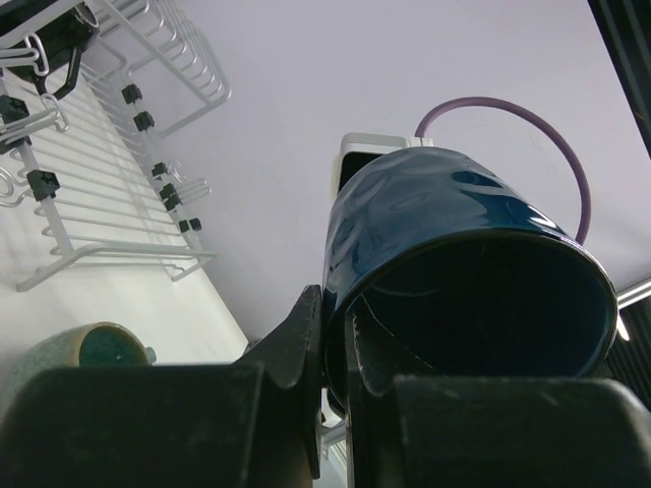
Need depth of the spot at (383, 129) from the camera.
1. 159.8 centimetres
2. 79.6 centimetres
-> 2.
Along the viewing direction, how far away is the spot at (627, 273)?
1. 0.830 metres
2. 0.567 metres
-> 1.
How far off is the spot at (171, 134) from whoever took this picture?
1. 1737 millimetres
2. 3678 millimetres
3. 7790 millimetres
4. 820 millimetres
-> 4.
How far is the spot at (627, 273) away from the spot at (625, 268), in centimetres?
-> 1.2 centimetres.
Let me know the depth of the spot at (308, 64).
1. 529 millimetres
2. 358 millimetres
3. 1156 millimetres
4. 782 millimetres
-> 4.
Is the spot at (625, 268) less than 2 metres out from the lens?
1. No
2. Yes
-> 2.
